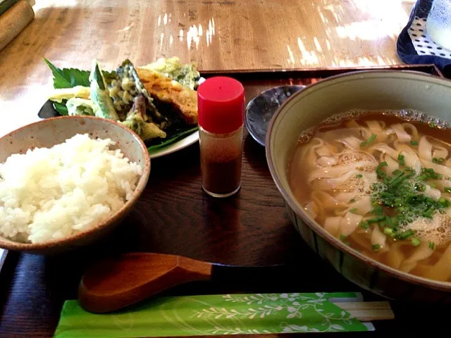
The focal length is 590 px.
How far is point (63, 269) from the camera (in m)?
0.435
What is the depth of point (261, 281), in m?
0.430
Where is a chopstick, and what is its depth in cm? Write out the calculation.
Position in the image: (368, 310)
Endpoints: (333, 303), (394, 314)
Apparent size = sqrt((394 - 333)^2 + (314 - 303)^2) = 62 px
True size ≈ 4.2 cm
Distance = focal length * true size / apparent size = 590 * 4.2 / 62 = 40.0 cm
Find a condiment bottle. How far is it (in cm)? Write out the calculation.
Position in the image: (221, 134)
Endpoints: (221, 76), (221, 196)
Apparent size = 196 - 76 = 120 px
True size ≈ 9.4 cm
Distance = focal length * true size / apparent size = 590 * 9.4 / 120 = 46.2 cm
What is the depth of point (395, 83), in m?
0.472
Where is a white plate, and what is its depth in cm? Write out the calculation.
Position in the image: (164, 151)
Endpoints: (40, 110), (196, 141)
Apparent size = sqrt((196 - 40)^2 + (141 - 110)^2) = 159 px
True size ≈ 14.4 cm
Distance = focal length * true size / apparent size = 590 * 14.4 / 159 = 53.4 cm
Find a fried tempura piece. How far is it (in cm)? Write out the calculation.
Position in the image: (170, 94)
Endpoints: (137, 68), (196, 115)
Apparent size = sqrt((196 - 137)^2 + (115 - 68)^2) = 75 px
True size ≈ 7.2 cm
Distance = focal length * true size / apparent size = 590 * 7.2 / 75 = 56.6 cm
